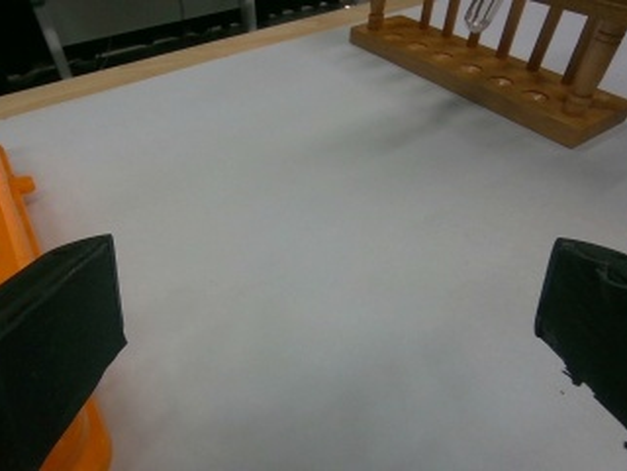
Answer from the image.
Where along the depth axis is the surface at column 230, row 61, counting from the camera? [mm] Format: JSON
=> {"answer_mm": 399}
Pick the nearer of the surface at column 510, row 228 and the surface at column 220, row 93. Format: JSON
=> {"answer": "surface at column 510, row 228"}
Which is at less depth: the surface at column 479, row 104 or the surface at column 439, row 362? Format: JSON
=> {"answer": "surface at column 439, row 362"}
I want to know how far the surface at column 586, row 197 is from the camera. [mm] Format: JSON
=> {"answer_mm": 260}
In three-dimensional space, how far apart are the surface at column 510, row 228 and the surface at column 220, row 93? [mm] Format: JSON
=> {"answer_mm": 247}
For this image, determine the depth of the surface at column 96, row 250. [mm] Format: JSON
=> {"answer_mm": 75}
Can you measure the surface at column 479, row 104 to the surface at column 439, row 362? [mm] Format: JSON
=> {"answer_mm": 236}
